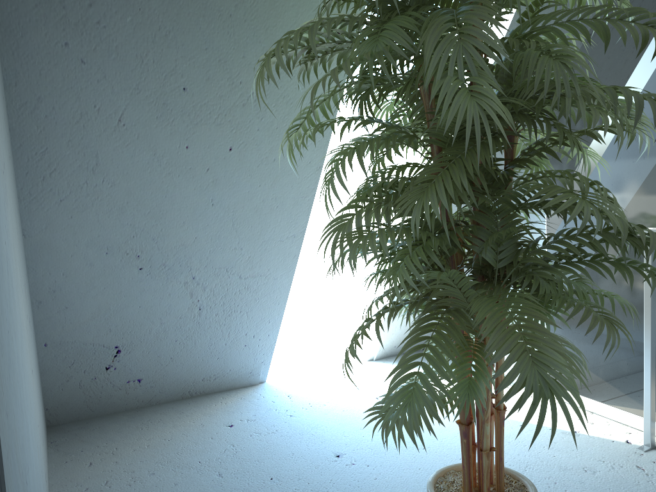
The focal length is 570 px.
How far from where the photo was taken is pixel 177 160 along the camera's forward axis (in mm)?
2052

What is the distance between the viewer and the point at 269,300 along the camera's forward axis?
2.77 m

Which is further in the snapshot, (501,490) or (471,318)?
(501,490)

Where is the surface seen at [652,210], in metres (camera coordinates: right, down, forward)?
(1.28, -0.14, 2.25)

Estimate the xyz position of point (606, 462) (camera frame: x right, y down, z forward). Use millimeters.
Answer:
(1039, 809, 2120)

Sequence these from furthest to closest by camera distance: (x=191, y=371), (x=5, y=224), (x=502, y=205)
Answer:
(x=191, y=371) > (x=502, y=205) > (x=5, y=224)

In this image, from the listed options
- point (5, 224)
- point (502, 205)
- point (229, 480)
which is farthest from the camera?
point (229, 480)

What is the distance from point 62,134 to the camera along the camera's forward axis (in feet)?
5.97

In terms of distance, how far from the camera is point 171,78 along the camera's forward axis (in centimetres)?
184

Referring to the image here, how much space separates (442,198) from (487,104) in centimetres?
22

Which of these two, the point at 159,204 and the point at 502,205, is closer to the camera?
the point at 502,205

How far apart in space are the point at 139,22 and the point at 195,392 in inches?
77.5

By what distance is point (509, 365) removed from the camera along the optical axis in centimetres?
101

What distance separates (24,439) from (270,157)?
1.38m

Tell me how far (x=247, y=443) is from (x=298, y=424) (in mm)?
273

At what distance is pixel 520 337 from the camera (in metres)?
1.05

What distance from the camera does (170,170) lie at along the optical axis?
2.07 meters

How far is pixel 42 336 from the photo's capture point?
7.68 ft

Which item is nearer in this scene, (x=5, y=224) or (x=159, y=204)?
(x=5, y=224)

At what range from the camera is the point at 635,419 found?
7.84 ft

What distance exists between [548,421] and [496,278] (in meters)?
1.48

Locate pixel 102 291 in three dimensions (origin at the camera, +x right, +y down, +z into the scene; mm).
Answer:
(-919, 186, 2313)

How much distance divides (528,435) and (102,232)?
1902 mm
